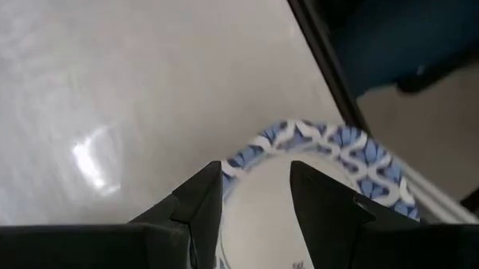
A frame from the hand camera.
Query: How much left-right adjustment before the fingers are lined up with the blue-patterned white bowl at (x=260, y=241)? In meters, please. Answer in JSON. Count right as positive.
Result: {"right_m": 0.013}
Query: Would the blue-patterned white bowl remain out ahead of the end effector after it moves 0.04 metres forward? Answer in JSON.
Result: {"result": true}
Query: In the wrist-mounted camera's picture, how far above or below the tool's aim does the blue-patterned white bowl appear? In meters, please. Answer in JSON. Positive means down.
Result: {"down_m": 0.106}
